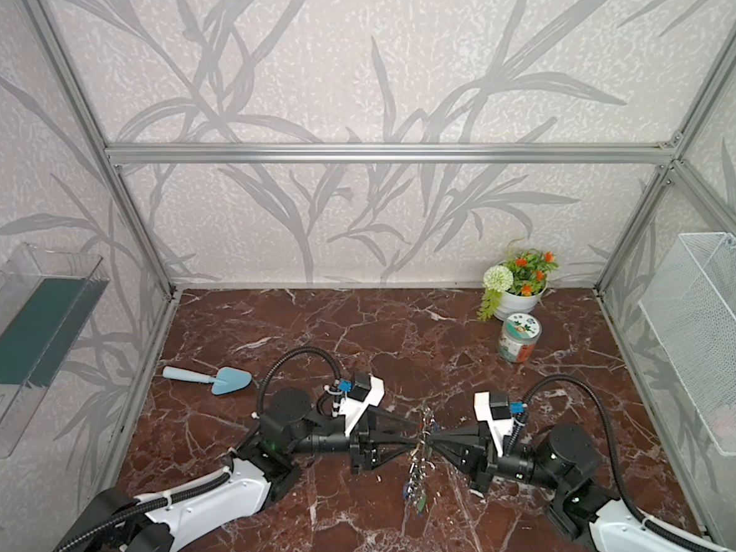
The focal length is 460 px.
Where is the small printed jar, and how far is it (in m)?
(519, 332), 1.035 m
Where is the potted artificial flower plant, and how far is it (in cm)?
(516, 285), 106.3 cm
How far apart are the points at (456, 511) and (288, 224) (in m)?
0.76
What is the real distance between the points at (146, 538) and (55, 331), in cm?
38.6
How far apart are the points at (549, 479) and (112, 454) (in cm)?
87.4
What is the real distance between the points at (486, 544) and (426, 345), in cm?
46.0
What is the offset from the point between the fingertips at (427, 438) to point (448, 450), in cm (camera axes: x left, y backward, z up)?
-3.3, 0.1, -1.9
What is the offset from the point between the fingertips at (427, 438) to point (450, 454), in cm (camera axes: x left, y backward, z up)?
-3.6, 0.4, -2.4
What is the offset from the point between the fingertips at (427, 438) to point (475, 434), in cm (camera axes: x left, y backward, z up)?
-6.9, 2.2, 1.1
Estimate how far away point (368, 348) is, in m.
1.11
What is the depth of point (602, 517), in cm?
59.1
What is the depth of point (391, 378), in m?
1.06
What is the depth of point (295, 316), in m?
1.19
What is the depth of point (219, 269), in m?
1.25
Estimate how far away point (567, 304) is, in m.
1.22
